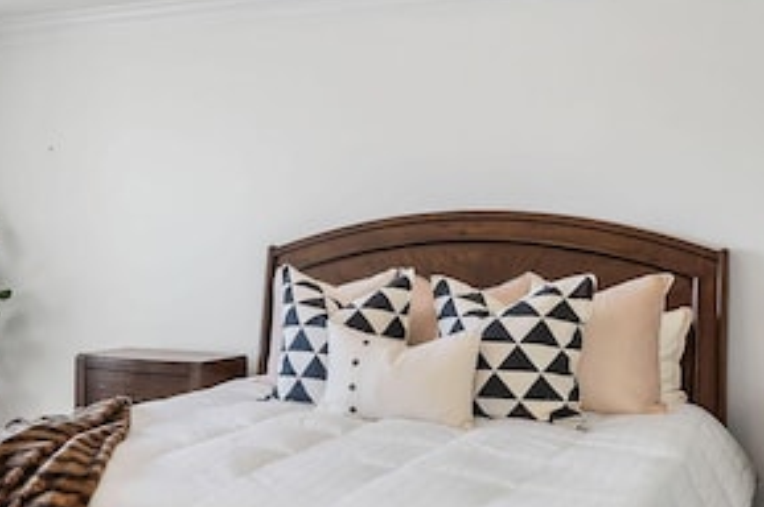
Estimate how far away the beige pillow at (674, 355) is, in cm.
377.9
